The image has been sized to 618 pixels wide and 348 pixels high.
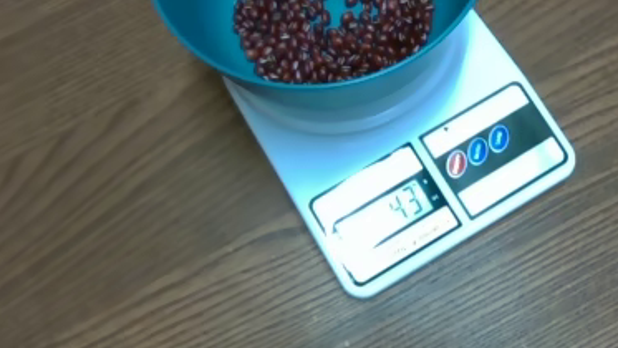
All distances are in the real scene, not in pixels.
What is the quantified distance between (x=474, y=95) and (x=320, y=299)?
5.82 inches

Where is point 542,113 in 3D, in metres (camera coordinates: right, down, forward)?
(0.135, -0.035, 0.301)

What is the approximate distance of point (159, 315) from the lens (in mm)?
321

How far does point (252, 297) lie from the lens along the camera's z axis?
31.5cm

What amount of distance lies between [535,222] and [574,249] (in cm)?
2.6

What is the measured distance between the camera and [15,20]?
406mm

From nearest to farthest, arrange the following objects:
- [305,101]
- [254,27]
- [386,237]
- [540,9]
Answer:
1. [305,101]
2. [386,237]
3. [254,27]
4. [540,9]

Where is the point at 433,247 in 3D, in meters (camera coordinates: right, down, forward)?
(0.069, 0.041, 0.292)

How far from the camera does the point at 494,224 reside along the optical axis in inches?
11.97

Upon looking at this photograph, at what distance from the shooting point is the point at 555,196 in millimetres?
303

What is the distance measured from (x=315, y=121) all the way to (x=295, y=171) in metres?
0.032

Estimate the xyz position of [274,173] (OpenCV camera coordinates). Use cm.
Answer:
(-2.0, 0.0, 33.7)

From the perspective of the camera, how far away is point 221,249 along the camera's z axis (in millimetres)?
328

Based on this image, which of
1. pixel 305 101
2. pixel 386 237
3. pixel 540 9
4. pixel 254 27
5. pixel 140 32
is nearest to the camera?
pixel 305 101

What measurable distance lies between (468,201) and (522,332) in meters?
0.079

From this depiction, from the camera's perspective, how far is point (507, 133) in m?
0.300

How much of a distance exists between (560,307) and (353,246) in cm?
12.1

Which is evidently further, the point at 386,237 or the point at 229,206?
the point at 229,206

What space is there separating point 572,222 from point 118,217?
0.274 metres

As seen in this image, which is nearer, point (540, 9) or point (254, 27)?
point (254, 27)

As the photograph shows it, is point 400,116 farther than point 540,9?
No

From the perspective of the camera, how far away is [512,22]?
13.48 inches

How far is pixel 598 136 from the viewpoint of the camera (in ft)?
1.017
